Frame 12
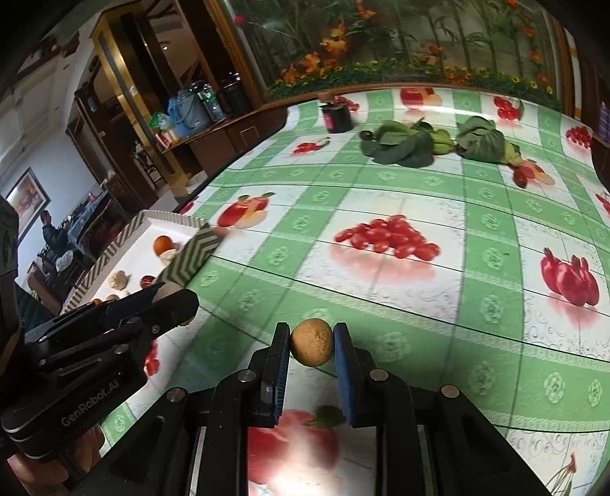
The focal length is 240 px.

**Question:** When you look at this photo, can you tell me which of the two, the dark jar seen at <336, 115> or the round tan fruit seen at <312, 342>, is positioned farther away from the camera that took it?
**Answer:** the dark jar

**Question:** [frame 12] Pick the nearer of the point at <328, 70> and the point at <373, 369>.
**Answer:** the point at <373, 369>

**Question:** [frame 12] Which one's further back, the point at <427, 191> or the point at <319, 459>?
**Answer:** the point at <427, 191>

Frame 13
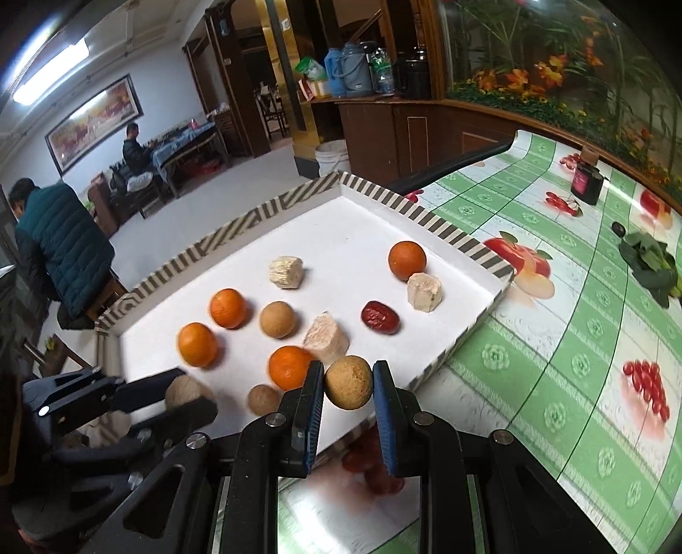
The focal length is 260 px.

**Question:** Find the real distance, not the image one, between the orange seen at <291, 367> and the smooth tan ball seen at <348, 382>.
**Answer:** 58 millimeters

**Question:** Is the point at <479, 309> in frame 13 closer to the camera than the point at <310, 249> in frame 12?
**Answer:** yes

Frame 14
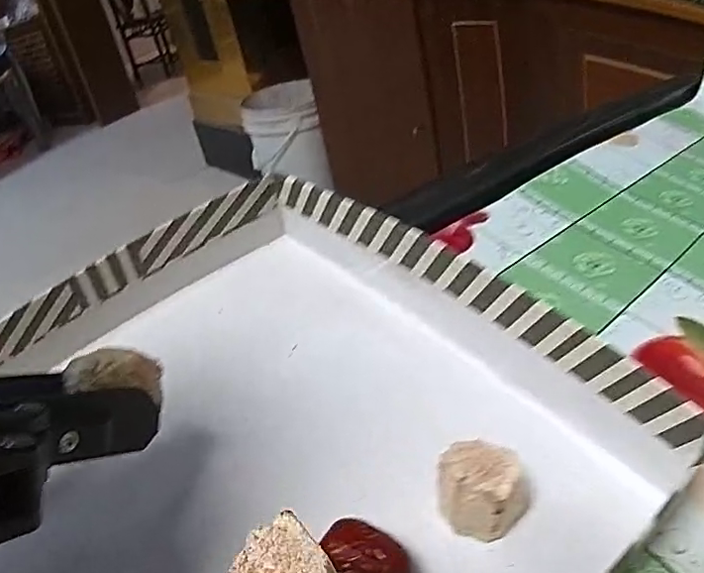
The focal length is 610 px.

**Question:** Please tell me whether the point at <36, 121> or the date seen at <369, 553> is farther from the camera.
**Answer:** the point at <36, 121>

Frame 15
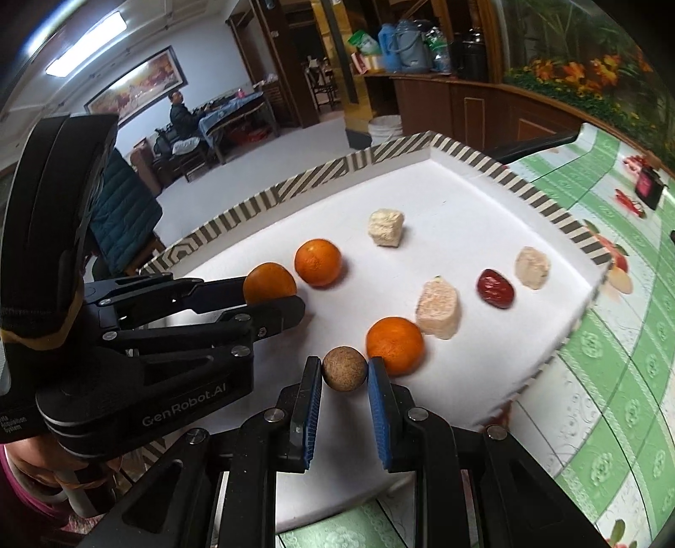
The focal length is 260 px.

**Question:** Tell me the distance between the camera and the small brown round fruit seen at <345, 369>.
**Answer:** 113 millimeters

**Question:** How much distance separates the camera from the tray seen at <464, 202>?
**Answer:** 206 millimeters

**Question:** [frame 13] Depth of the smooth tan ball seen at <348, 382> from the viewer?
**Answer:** 107 millimeters

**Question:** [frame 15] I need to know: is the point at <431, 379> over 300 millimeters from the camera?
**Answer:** no

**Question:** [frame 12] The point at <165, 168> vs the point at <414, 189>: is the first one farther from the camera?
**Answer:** yes

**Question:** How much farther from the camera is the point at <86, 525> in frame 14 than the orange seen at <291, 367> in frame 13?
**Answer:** 30 millimeters

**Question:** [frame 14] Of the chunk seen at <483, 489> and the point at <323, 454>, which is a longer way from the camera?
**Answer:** the point at <323, 454>

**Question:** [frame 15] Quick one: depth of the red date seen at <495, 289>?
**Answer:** 139 millimeters

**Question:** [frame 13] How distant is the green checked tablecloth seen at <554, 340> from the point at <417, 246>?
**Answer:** 141 millimeters

